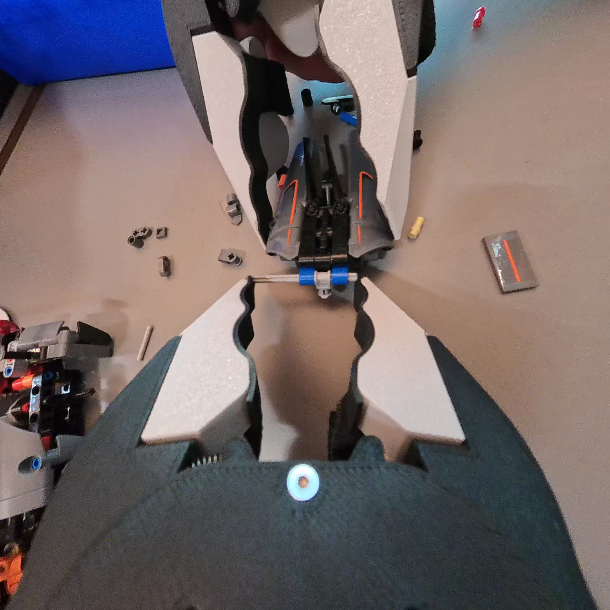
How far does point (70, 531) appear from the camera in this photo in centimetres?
4.6

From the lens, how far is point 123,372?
0.581ft

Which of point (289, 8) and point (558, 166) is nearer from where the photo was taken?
point (289, 8)

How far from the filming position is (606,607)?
100 mm

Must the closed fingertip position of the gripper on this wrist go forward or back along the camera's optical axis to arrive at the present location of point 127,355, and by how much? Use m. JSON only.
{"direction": "forward", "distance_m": 0.028}

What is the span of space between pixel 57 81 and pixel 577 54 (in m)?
0.461

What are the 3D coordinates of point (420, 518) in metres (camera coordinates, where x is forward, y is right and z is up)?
(0.045, 0.020, -0.037)

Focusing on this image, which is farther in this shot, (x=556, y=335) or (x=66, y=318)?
(x=66, y=318)

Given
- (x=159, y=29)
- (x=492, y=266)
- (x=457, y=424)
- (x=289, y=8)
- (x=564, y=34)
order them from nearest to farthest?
(x=457, y=424)
(x=289, y=8)
(x=492, y=266)
(x=564, y=34)
(x=159, y=29)

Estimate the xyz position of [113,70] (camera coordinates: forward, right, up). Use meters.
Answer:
(0.251, -0.188, 0.230)

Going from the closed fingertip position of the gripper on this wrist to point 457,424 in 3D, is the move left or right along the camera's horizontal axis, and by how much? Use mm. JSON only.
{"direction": "right", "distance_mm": 37}

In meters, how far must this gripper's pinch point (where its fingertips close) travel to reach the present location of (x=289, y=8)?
0.120

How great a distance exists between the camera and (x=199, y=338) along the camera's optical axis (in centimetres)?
9.0

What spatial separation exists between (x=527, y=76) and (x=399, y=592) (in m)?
0.250

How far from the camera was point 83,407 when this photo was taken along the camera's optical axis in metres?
0.178

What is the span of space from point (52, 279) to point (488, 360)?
31.8 centimetres

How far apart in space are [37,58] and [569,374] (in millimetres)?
495

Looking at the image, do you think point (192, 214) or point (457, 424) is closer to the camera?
point (457, 424)

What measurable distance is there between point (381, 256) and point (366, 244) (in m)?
0.028

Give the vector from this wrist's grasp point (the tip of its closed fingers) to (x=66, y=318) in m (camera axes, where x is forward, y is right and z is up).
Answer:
(0.048, -0.186, -0.026)

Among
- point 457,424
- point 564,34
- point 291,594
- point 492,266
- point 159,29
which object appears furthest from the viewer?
point 159,29

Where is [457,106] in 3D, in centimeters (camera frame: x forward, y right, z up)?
(16.3, 9.8, 12.6)

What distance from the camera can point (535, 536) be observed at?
1.80 inches

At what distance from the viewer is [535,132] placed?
0.148 metres

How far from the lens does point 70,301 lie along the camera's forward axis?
20.3 centimetres

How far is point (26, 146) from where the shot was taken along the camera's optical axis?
0.266 metres

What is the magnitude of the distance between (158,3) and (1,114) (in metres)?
0.257
